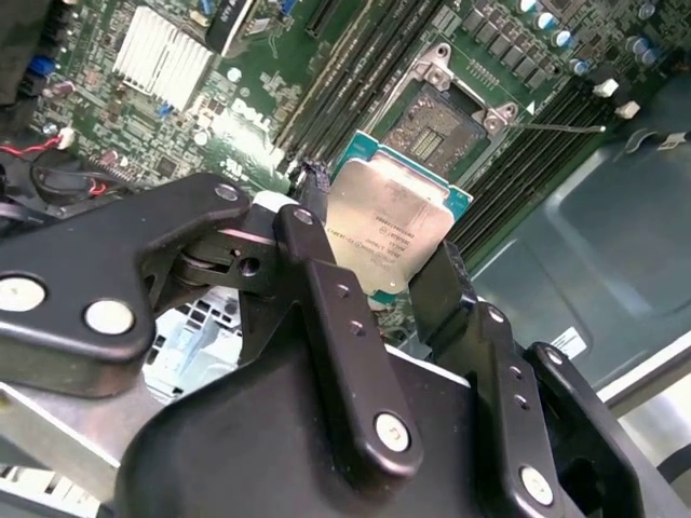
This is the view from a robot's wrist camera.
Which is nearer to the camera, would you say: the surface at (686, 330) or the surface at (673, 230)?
The surface at (686, 330)
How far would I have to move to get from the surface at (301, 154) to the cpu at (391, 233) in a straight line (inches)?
5.7 inches
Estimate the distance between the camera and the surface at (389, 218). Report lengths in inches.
5.8 inches
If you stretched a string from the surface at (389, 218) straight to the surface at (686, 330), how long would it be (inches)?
4.9 inches
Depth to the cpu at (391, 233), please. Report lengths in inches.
5.9 inches
